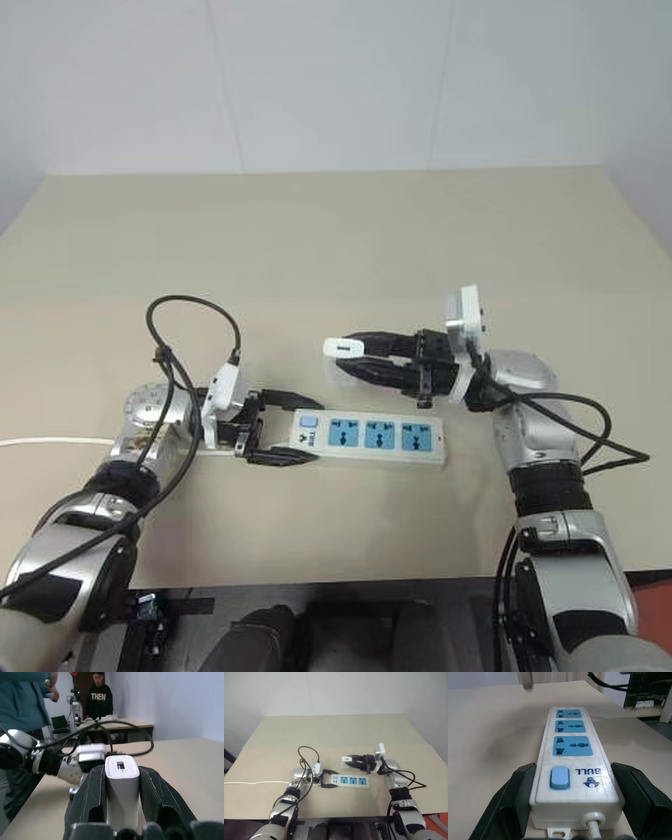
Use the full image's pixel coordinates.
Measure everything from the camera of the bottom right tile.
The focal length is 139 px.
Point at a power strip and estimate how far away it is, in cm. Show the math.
Location: (576, 773)
Edges: (537, 764), (617, 782)
Span in the image = √((617 - 537)² + (782 - 764)²) = 82 px
Physical span ≈ 5.6 cm
Depth = focal length · physical span / span in the image = 139 · 5.6 / 82 = 9.5 cm
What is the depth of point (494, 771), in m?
0.146
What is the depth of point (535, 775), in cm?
9.4
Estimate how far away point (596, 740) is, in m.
0.128
